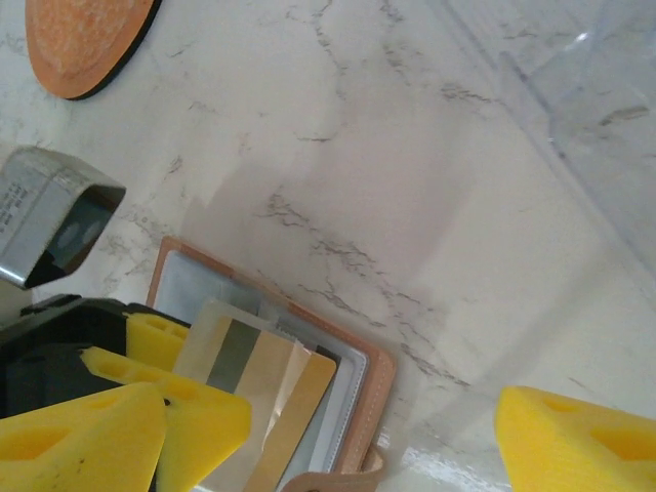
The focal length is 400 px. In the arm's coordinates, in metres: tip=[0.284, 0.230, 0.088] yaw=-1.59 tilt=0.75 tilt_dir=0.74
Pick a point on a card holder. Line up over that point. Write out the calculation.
Card holder: at (361, 465)
Spot straight below the gripper: (436, 357)
Offset right in the picture ~ -0.032 m
Offset up in the picture ~ -0.048 m
Picture right, in the arm's axes = (cos(yaw), sin(yaw)) = (cos(-1.59), sin(-1.59)) = (-0.019, -1.000)
Picture up, in the arm's axes = (-sin(yaw), cos(yaw)) = (1.000, -0.019)
Move = offset right * picture right + offset up * picture up = -0.032 * (-0.019, -1.000) + (-0.048) * (1.000, -0.019) = (-0.047, 0.033) m
Goal = tip + move = (0.284, 0.230) + (-0.047, 0.033) = (0.237, 0.263) m
Length of the move = sqrt((-0.047)**2 + 0.033**2) = 0.057 m
Already lined up (within 0.02 m)? 0.057 >= 0.02, so no
